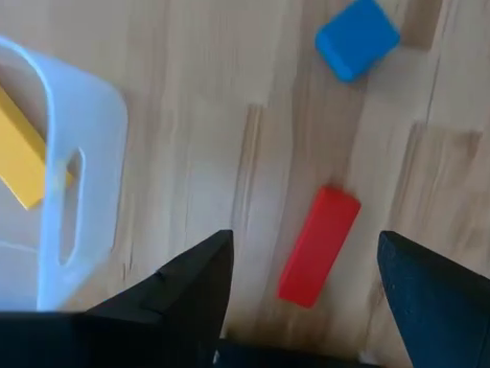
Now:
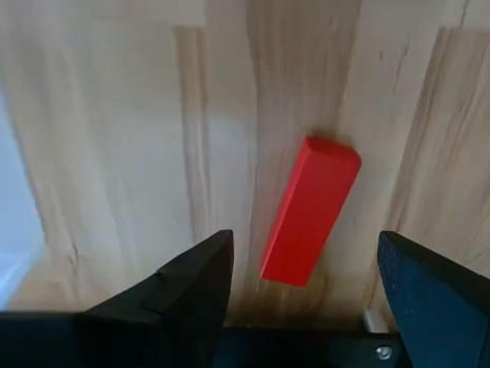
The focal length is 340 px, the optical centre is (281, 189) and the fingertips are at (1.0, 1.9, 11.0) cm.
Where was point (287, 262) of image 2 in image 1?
[298, 285]
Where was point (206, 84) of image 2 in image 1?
[259, 145]
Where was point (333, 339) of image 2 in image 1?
[332, 362]
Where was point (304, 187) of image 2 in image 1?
[317, 222]
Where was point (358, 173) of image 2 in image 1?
[358, 214]
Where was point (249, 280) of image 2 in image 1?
[264, 304]
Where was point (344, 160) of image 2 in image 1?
[347, 204]
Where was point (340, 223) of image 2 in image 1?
[342, 256]
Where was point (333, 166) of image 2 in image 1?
[340, 208]
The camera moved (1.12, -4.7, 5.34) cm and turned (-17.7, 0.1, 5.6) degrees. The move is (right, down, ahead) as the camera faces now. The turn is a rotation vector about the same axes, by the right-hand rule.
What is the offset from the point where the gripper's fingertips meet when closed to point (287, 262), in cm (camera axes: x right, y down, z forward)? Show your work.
Match in image 1: (298, 285)
Lens distortion: small
With the camera's turn undone = (298, 285) rotated by (17.7, -0.1, -5.6) degrees = (301, 176)
Parallax in y = 176 - 262 = -86 px
Pixels from centre = 176 - 189 = -13 px
Depth = (focal length · move down - pixels from centre · move ahead) / parallax = (340 · (-4.7) - (-13) · 5.34) / (-86) = (-1598 - (-69.42)) / (-86) = -1528.58 / (-86) = 17.8 cm
Right of the camera = (x - centre x) · depth / focal length = (287 - 281) · 17.8 / 340 = 0.3 cm
Down from the camera = (y - centre y) · depth / focal length = (262 - 189) · 17.8 / 340 = 3.8 cm
From the fingertips = (right, down, depth) - fingertips = (0.3, 3.8, 17.8) - (1.0, 1.9, 11.0) = (-0.7, 1.9, 6.8) cm
Between the fingers? no
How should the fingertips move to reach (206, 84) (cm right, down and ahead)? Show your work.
Match in image 1: (259, 145)
Lens distortion: small
With the camera's turn undone = (259, 145) rotated by (17.7, -0.1, -5.6) degrees = (246, 33)
Parallax in y = 33 - 84 = -51 px
Pixels from centre = 33 - 189 = -156 px
Depth = (focal length · move down - pixels from centre · move ahead) / parallax = (340 · (-4.7) - (-156) · 5.34) / (-51) = (-1598 - (-833.04)) / (-51) = -764.96 / (-51) = 15.0 cm
Right of the camera = (x - centre x) · depth / focal length = (206 - 281) · 15.0 / 340 = -3.3 cm
Down from the camera = (y - centre y) · depth / focal length = (84 - 189) · 15.0 / 340 = -4.6 cm
From the fingertips = (right, down, depth) - fingertips = (-3.3, -4.6, 15.0) - (1.0, 1.9, 11.0) = (-4.3, -6.5, 4.0) cm
Between the fingers? no
